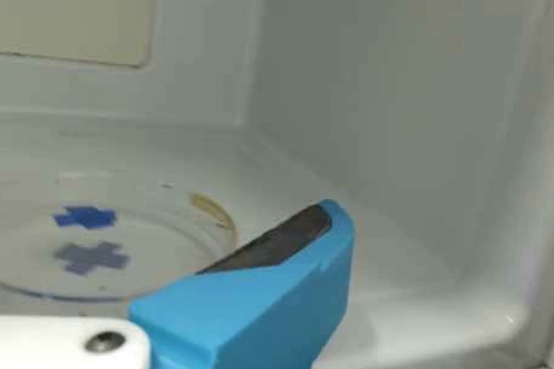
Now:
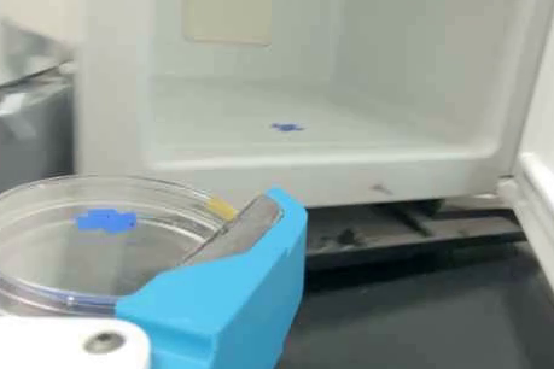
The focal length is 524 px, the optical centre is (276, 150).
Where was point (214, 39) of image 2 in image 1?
[44, 53]
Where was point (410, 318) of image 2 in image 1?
out of view
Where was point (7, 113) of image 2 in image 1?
out of view
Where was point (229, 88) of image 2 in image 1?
[52, 141]
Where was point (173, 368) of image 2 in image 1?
on the gripper
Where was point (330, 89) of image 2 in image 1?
[234, 144]
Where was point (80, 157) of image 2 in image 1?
out of view
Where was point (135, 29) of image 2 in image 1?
out of view
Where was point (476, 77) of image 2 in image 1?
[478, 167]
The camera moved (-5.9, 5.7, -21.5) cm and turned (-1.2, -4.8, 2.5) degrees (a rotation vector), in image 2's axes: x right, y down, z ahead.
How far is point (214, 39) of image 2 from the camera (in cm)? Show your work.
Match in image 1: (44, 53)
Lens distortion: small
With the camera's turn undone = (44, 53) rotated by (1.2, 4.8, -2.5) degrees = (90, 54)
Shift in x = 90 - 214 = -124 px
Pixels from centre = 90 - 276 = -186 px
Depth = (focal length * move right - pixels from centre * move ahead) / shift = (524 * (-5.9) - (-186) * (-21.5)) / (-124) = (-3091.6 - 3999) / (-124) = -7090.6 / (-124) = 57.2 cm
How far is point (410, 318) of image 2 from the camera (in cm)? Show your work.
Match in image 1: out of view, so can't triangulate
Depth ≈ 31.6 cm
